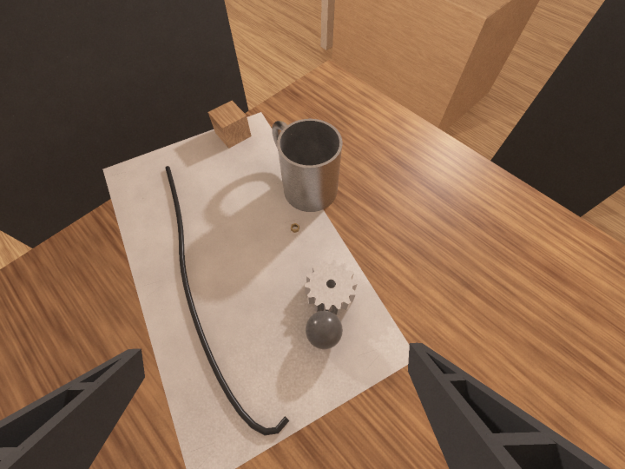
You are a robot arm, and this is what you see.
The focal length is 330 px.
> What's the depth to the nut @ (294,225)? No need to be exact.
15 inches
> I need to know: is the mug @ (308,149) nearer the camera than the gear @ (331,280) is? (yes/no)
no
> Hey, which is nearer the camera, the ball @ (324,330) or the cube @ (230,123)?
the ball
